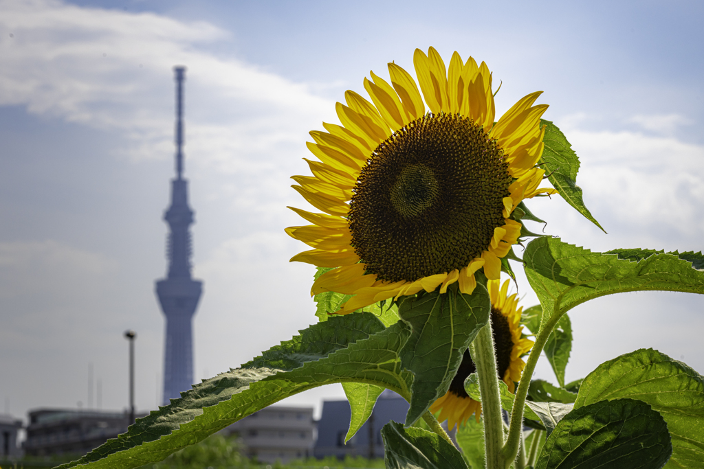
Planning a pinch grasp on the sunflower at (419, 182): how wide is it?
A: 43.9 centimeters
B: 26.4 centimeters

B

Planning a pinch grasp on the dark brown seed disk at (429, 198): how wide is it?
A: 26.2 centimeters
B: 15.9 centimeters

B

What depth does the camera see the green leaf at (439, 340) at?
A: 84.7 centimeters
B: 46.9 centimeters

A

